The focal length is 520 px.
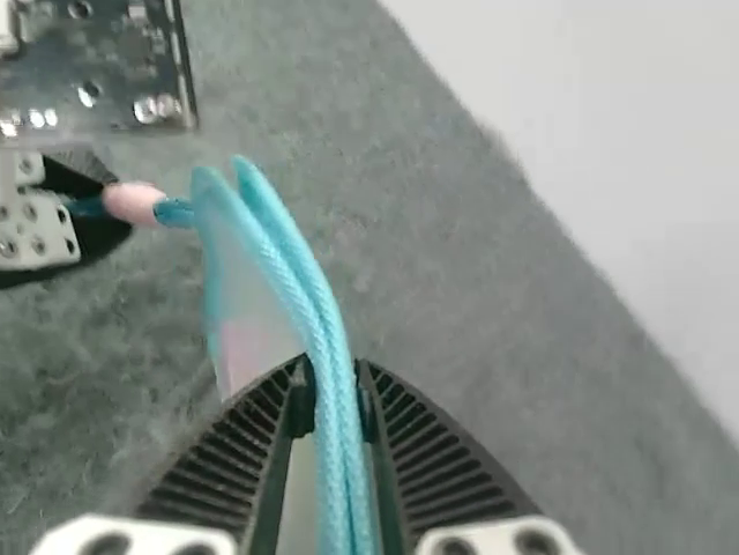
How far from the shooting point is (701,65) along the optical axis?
0.38 metres

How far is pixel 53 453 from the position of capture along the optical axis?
25.3 cm

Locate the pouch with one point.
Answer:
(249,283)

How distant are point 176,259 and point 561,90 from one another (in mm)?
337

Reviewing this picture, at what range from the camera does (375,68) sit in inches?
18.24

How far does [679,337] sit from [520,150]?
0.727 ft

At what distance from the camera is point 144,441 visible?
272mm

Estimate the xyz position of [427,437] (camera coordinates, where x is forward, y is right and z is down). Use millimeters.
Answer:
(102, 9, 31)

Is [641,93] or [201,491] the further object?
[641,93]

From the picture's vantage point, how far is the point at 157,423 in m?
0.28

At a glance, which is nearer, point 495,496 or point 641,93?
point 495,496

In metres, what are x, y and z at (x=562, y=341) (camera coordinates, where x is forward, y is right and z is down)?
(0.425, 0.148, 0.052)

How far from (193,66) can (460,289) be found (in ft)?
0.84

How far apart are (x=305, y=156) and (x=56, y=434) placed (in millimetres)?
237

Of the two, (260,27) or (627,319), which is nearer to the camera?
(260,27)

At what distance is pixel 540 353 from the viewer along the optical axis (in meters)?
0.41

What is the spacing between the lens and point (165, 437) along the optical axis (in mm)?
276

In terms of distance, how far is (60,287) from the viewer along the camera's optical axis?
282 mm
